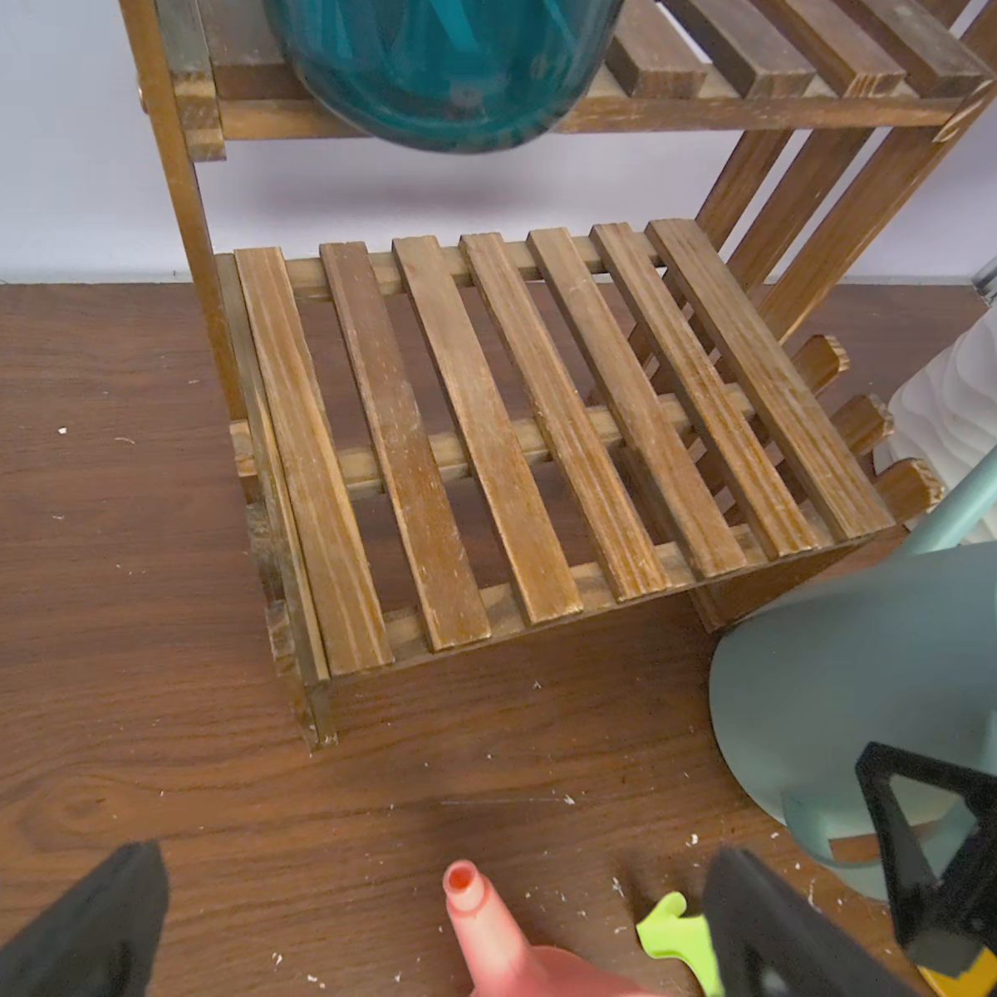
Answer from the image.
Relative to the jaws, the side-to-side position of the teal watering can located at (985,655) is 24 centimeters to the right.
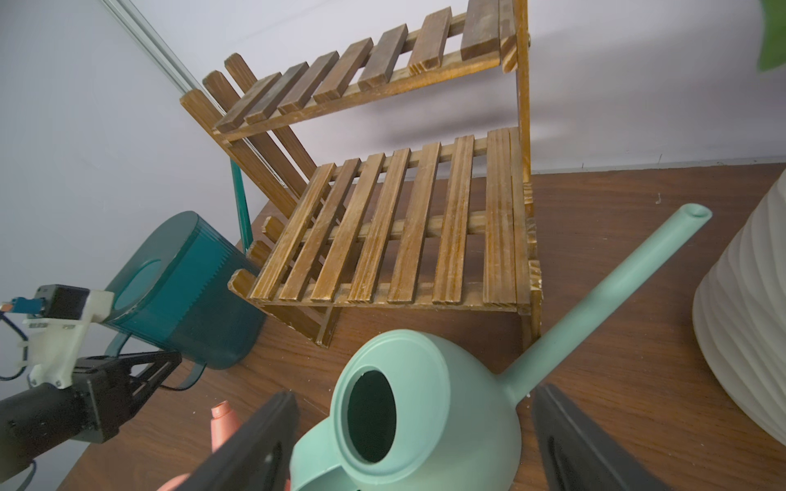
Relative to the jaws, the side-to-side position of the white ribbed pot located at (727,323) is 25 centimeters to the right.
